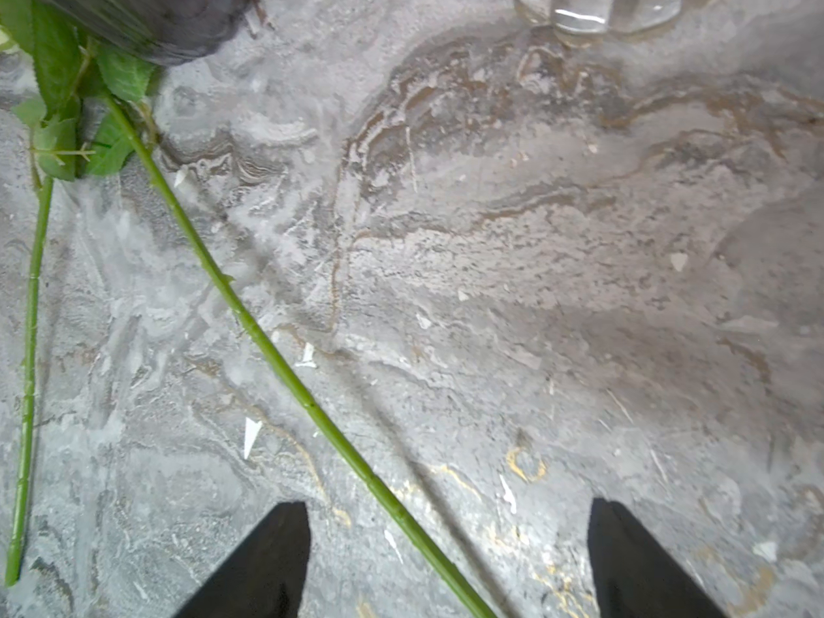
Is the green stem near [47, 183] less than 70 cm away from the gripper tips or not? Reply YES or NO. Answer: YES
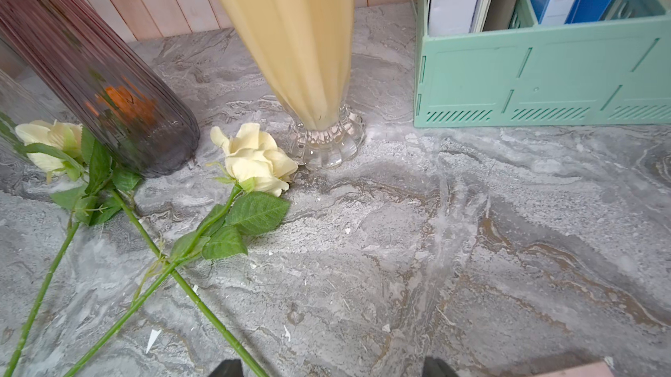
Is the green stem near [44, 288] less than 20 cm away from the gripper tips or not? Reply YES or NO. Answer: NO
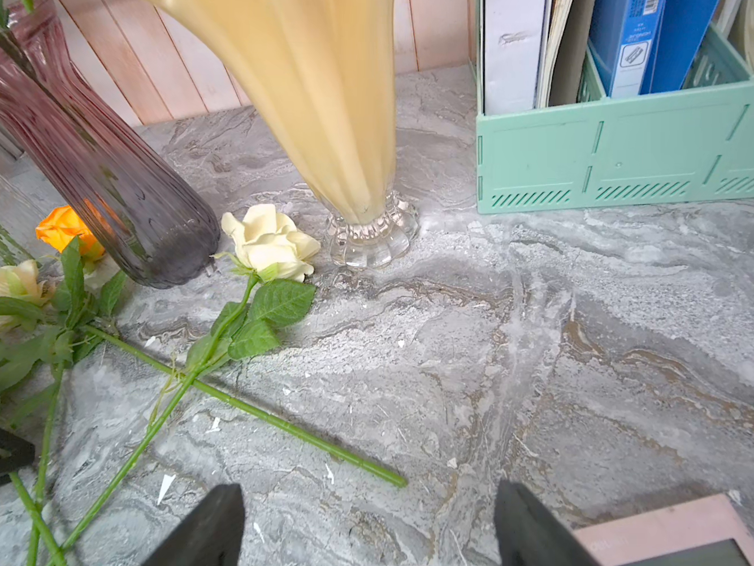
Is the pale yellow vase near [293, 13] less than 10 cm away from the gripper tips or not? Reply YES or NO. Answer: NO
